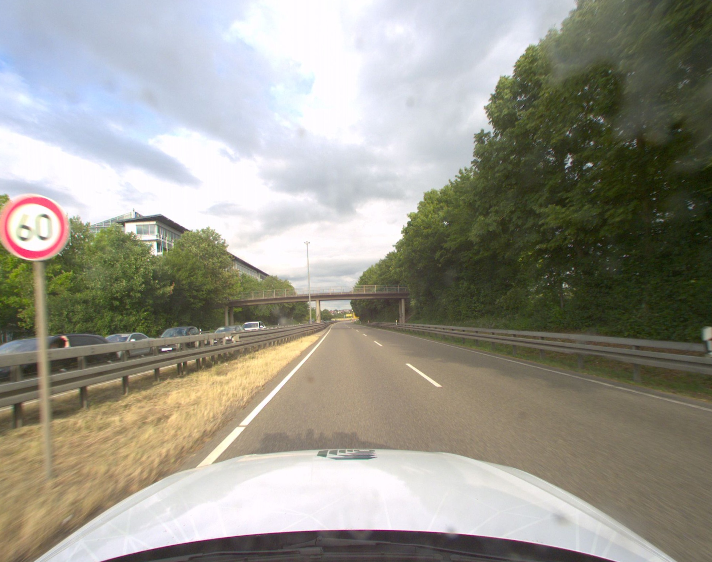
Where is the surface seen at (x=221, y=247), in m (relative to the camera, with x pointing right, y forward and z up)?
(-18.89, 49.08, 4.51)

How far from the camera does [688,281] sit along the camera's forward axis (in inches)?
492

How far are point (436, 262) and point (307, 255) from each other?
16369mm

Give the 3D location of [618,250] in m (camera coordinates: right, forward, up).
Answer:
(8.94, 12.65, 0.97)

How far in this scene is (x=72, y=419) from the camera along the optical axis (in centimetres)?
507

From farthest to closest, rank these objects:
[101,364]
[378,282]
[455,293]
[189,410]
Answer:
1. [378,282]
2. [455,293]
3. [101,364]
4. [189,410]

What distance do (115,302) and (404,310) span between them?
130 feet

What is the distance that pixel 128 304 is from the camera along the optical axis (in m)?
31.7

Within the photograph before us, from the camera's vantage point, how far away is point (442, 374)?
9.30 meters

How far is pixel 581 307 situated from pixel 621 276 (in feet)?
10.1

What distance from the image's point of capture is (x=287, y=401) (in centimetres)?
627

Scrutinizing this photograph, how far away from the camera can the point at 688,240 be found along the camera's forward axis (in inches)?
450

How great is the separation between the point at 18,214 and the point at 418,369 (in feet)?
29.8

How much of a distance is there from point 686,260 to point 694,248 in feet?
1.45

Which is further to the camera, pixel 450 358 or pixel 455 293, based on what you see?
pixel 455 293

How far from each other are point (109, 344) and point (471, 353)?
12.4 m

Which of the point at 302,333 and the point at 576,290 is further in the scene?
the point at 302,333

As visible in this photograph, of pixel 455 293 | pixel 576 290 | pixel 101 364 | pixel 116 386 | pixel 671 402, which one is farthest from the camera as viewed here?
pixel 455 293

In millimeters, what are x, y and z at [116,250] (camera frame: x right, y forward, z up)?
(-22622, 32701, 2797)

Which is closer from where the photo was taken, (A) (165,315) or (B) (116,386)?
(B) (116,386)

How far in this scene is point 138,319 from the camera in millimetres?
33054

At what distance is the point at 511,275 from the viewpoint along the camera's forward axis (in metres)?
23.4

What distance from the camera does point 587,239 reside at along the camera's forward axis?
545 inches
